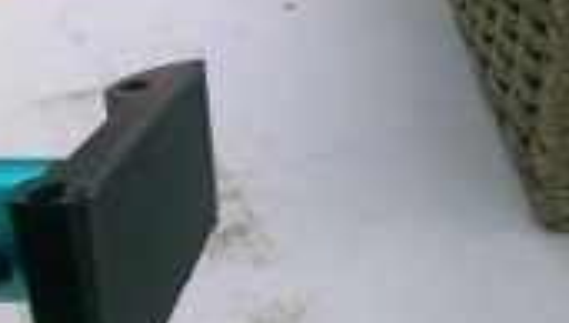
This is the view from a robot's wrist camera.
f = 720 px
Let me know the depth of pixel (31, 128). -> Approximately 25.9 centimetres
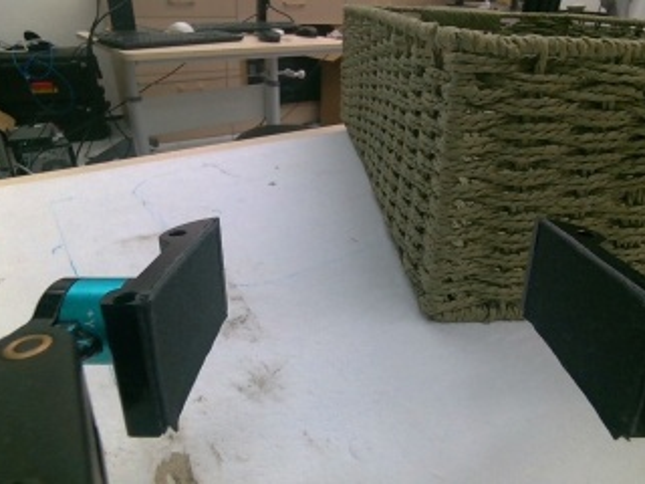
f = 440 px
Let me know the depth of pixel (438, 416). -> Approximately 15.8 centimetres
